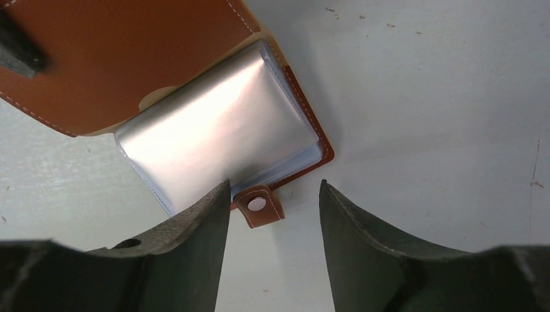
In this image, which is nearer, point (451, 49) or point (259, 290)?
point (451, 49)

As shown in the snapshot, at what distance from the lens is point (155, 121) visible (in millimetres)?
136

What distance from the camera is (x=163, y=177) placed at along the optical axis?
0.146m

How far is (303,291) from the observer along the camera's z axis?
0.195 meters

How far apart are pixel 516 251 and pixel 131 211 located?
19.5cm

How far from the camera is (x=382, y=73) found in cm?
14.8

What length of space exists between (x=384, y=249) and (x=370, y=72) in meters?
0.108

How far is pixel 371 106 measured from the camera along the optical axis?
15.3 cm

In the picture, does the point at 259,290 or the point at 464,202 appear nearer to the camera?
the point at 464,202

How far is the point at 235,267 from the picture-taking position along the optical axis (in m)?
0.192

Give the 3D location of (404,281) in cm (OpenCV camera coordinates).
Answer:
(2.3, 2.3, 5.0)

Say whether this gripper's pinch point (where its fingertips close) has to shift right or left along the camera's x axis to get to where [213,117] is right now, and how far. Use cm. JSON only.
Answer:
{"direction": "left", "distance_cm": 2.9}

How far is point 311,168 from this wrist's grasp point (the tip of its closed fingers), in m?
0.027

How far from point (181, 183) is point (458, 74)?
157 mm

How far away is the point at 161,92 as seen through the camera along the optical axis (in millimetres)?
123

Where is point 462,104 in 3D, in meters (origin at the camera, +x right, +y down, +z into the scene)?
(0.101, -0.028, 0.151)

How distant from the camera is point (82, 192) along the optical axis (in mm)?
179

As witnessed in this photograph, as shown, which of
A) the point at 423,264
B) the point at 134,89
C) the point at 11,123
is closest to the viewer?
the point at 423,264

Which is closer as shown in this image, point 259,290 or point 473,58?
point 473,58

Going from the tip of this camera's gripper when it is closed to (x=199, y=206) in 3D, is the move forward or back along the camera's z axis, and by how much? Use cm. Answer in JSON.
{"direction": "back", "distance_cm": 4.3}

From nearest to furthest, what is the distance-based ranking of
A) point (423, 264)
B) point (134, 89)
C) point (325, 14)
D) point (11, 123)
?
point (423, 264), point (134, 89), point (325, 14), point (11, 123)

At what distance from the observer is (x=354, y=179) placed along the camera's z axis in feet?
0.548

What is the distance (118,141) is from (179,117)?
38 millimetres

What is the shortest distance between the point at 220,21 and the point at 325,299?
0.612 ft

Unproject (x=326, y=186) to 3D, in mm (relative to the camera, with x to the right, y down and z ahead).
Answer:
(24, 15, 136)

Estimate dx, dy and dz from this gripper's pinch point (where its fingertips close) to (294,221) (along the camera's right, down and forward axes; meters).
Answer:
(0.013, 0.025, 0.029)
